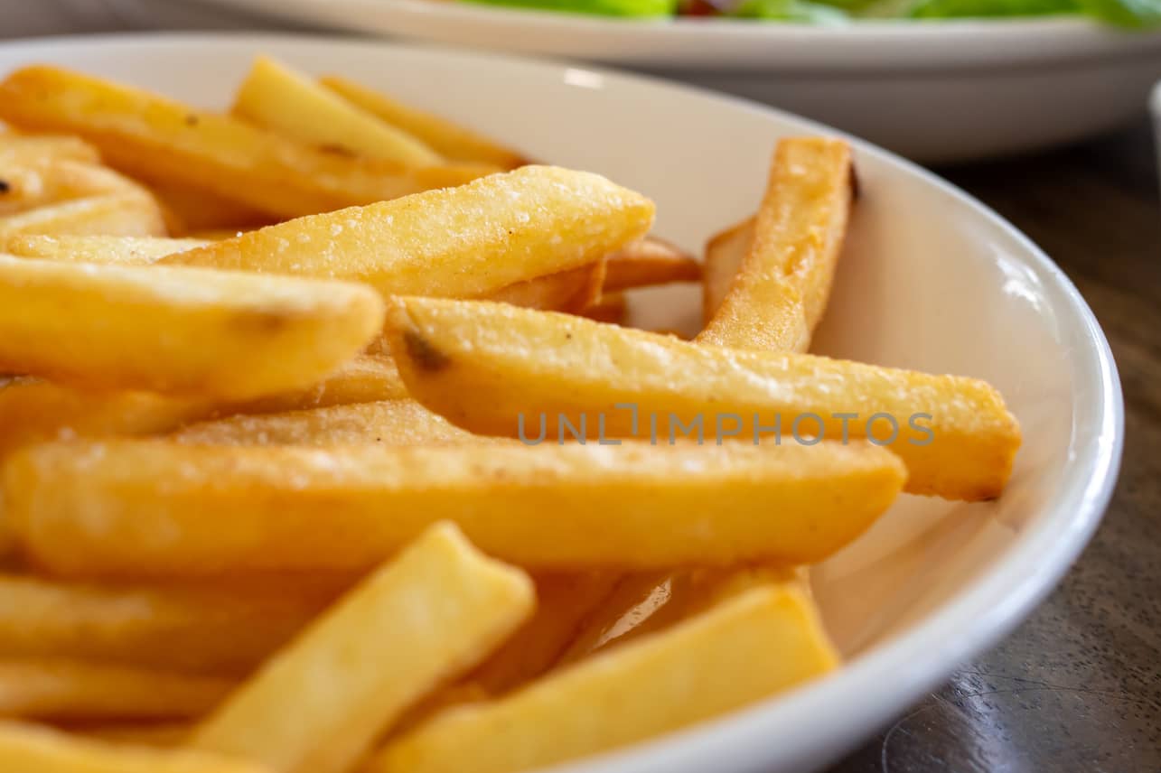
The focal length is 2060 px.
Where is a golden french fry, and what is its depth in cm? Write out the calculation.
Pixel: (690, 388)
Edges: (390, 341), (1015, 441)
Size in the image = sqrt((1015 - 390)**2 + (441 - 341)**2) = 633 px
Real size ~ 7.0 cm
Depth = focal length * real size / size in the image = 2060 * 7.0 / 633 = 22.8 cm
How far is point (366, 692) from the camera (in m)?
0.193
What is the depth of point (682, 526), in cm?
21.2
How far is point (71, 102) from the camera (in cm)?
29.6
